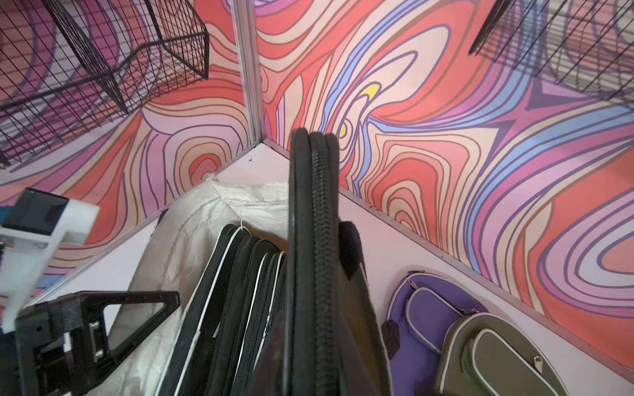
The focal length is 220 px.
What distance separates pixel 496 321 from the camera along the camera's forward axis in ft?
1.20

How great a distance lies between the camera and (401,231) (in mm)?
526

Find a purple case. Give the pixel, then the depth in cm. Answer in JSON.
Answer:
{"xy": [428, 309], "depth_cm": 38.5}

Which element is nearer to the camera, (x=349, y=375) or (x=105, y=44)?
(x=349, y=375)

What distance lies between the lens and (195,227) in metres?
0.28

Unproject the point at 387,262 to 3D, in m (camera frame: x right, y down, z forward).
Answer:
(0.169, 0.126, 0.464)

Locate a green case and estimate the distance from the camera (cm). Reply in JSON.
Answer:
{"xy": [497, 350], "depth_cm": 33.8}

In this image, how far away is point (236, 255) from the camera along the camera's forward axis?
0.901 ft

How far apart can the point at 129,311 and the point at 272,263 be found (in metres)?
0.14

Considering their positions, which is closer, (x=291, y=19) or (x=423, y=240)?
(x=291, y=19)

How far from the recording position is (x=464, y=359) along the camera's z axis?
32.8 centimetres

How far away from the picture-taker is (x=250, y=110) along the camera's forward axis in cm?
62.1

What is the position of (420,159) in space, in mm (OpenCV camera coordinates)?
(220, -69, 427)

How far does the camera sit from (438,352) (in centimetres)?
34.6

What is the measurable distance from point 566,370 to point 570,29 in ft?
1.58

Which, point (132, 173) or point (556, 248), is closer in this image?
point (556, 248)

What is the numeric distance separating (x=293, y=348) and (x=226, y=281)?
0.22 metres

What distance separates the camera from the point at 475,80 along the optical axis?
313mm

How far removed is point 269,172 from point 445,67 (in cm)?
42.0
